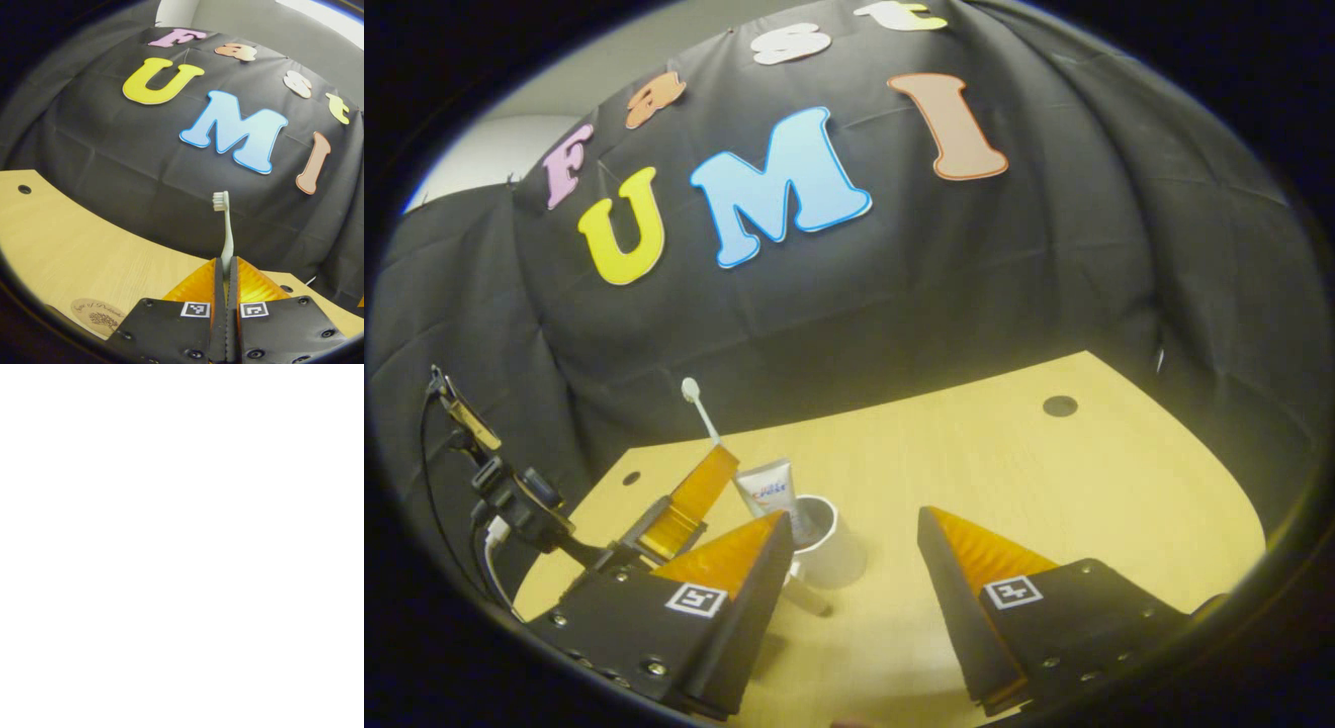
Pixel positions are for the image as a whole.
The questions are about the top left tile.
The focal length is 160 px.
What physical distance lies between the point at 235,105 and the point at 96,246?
79.0 centimetres

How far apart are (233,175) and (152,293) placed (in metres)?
0.547

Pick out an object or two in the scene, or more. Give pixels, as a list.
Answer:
- white toothbrush [226,227]
- wooden table [69,247]
- round brown coaster [97,313]

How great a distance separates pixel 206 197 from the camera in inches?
24.64

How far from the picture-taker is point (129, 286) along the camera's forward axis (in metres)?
0.248

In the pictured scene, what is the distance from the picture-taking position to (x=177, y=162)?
2.081ft

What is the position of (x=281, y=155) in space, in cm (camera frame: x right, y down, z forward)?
(43.8, -14.3, 62.1)

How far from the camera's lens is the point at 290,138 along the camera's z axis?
0.622 meters

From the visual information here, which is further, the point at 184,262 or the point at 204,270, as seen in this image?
the point at 184,262

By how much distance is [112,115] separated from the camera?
0.640 m

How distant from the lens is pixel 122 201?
24.55 inches

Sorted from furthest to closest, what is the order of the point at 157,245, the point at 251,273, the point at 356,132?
the point at 356,132
the point at 157,245
the point at 251,273

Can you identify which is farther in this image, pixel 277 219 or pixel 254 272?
pixel 277 219

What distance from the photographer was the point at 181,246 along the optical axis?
621mm

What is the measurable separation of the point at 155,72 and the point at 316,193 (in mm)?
1117

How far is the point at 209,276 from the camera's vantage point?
9.7cm

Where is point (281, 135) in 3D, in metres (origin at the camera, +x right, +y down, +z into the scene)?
(0.450, -0.259, 0.623)

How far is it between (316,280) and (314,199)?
612mm
